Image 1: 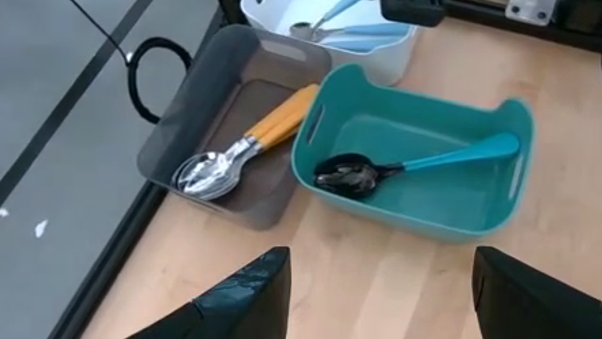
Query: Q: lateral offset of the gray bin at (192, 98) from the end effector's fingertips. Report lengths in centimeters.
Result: left: 17.1cm
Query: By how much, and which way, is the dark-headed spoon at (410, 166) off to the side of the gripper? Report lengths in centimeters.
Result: right: 6.2cm
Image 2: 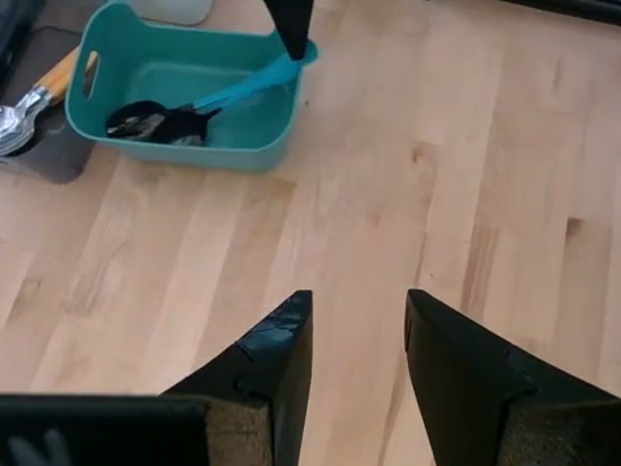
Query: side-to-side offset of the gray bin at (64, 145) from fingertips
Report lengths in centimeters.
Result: left: 26.2cm
